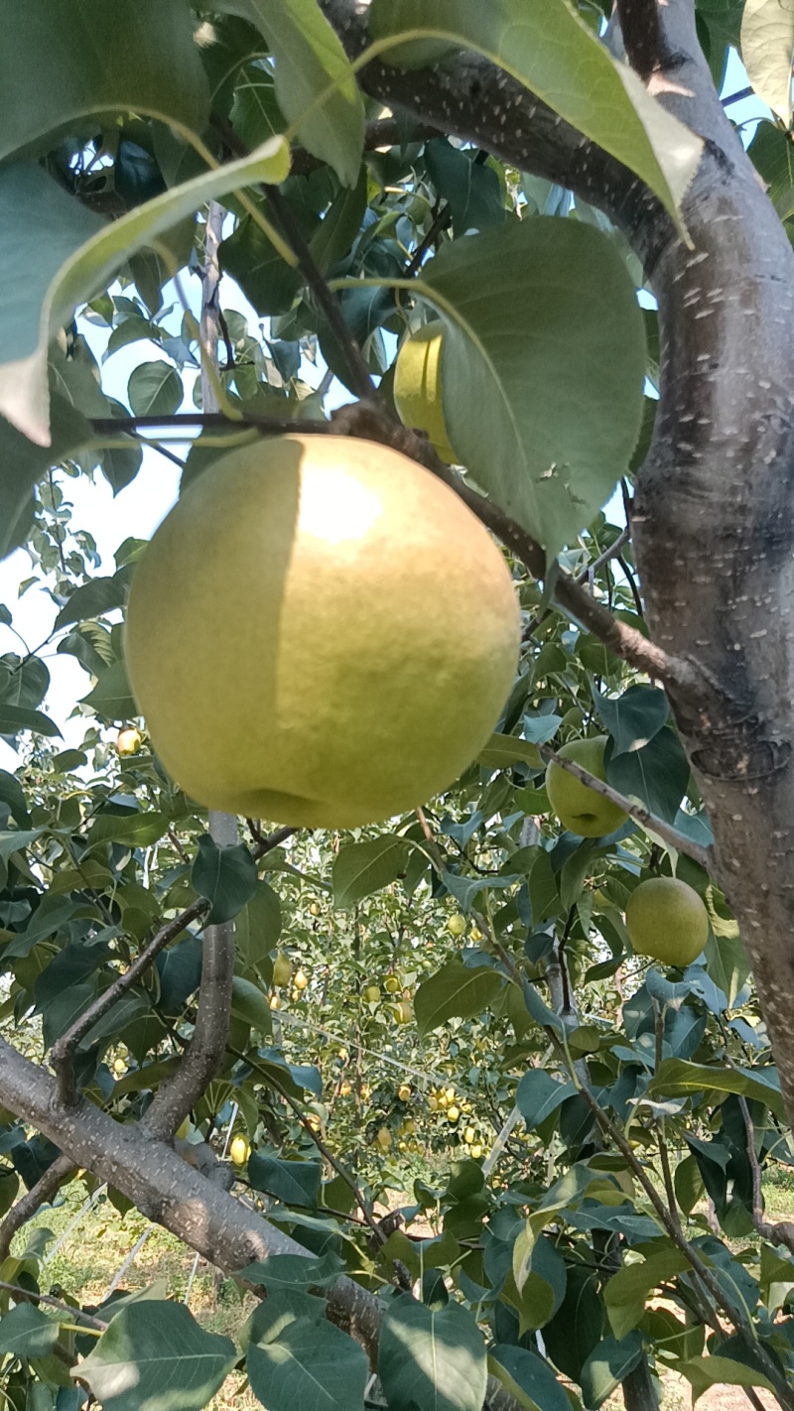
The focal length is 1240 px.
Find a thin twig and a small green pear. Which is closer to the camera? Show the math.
Thin twig: pixel (111, 998), depth ≈ 58.4 cm
Small green pear: pixel (423, 387), depth ≈ 45.2 cm
Comparison: 45.2 < 58.4
Closer to the camera: small green pear
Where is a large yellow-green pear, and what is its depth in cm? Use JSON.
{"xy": [321, 632], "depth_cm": 28.8}
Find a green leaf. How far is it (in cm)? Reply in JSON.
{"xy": [539, 368], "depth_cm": 34.4}
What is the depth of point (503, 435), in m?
0.347
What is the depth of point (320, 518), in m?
0.294
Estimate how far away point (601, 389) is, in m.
0.335
